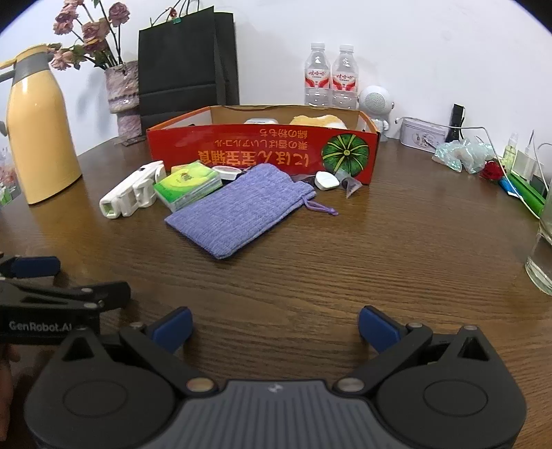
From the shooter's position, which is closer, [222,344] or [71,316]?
[71,316]

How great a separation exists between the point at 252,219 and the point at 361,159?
16.8 centimetres

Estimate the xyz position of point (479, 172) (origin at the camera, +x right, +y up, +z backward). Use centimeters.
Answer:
(42.5, 16.2, -39.7)

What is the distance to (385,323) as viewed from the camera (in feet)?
0.342

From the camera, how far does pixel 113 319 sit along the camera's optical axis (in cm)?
15.1

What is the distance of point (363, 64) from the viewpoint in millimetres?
477

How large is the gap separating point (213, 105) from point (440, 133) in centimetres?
52.9

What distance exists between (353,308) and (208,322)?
0.095 metres

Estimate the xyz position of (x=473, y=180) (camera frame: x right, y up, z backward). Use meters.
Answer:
(0.375, 0.130, -0.372)

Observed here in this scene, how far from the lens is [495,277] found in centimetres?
17.9

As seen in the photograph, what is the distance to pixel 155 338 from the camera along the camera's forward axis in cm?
9.0

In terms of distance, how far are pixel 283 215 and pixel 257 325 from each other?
0.117 m

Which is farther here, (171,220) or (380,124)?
(380,124)

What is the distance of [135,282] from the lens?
0.181 metres

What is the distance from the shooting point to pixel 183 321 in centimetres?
11.8

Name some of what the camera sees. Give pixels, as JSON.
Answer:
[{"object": "glass", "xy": [541, 256]}]

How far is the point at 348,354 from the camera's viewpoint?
13.6cm

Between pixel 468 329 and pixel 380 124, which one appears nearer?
pixel 468 329
